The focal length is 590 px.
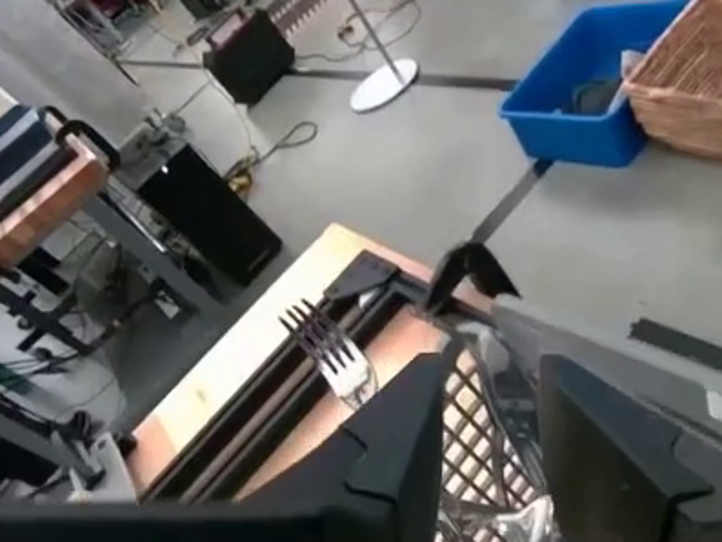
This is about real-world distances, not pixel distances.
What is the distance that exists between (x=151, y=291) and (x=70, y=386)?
50.3 centimetres

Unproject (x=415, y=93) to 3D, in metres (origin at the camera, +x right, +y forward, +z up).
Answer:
(0.259, 2.723, 0.818)

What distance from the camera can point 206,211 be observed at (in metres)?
2.304

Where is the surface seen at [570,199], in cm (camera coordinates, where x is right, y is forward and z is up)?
(62.5, 169.8, 21.5)

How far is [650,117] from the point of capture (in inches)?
58.77

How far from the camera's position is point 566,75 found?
1905 mm

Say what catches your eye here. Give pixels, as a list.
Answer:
- fork (339, 364)

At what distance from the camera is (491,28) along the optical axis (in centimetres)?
273.5

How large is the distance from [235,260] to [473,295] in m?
2.021

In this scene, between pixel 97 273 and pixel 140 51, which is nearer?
pixel 97 273

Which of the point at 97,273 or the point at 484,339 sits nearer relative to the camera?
the point at 484,339

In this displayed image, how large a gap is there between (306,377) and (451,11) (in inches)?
119.73

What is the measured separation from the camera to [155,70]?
542.9cm

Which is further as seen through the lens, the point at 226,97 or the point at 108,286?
the point at 226,97

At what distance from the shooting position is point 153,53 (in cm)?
569.8

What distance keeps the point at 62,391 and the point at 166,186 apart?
0.875 metres

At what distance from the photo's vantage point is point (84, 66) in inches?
149.22

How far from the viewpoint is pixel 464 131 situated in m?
2.277
